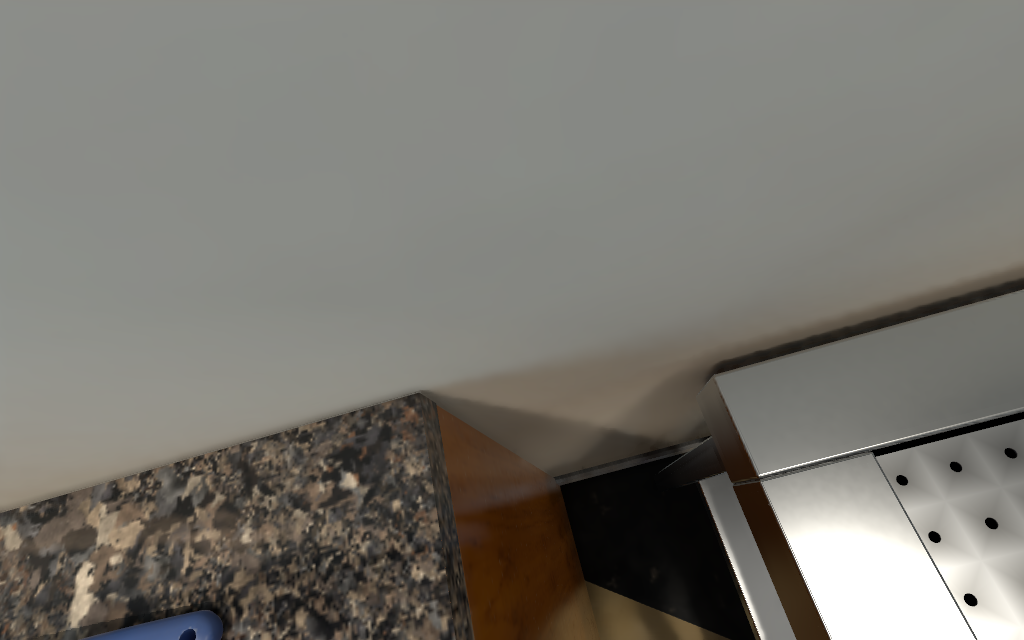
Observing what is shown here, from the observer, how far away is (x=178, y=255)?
4.93 inches

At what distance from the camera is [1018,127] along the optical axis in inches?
6.51

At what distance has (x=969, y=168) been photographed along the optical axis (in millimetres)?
184

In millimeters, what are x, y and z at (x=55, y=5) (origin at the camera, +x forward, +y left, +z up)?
(71, 72, 49)

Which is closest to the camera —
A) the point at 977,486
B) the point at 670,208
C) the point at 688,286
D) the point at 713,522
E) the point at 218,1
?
the point at 218,1

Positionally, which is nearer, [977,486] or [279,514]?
[279,514]

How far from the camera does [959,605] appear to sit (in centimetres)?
27.8

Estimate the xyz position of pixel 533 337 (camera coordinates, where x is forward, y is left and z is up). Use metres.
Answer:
(0.239, -0.011, -0.009)

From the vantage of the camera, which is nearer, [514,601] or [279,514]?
[279,514]

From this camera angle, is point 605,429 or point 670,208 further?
point 605,429

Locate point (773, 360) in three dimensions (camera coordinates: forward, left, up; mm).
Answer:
(325, -190, -29)

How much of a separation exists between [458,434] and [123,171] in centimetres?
26.2

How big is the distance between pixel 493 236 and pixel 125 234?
0.326 ft

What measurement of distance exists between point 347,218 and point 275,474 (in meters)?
0.208

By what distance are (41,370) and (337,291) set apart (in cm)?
11.0

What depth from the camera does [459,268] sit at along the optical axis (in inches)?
6.44

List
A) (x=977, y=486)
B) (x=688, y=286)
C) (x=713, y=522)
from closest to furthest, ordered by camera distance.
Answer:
(x=688, y=286) → (x=977, y=486) → (x=713, y=522)

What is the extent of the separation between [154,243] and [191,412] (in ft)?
0.459

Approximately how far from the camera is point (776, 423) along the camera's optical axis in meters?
0.309

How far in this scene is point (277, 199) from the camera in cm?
11.5

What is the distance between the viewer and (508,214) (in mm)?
142

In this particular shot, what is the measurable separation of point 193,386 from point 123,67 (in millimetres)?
157

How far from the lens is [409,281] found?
164 mm
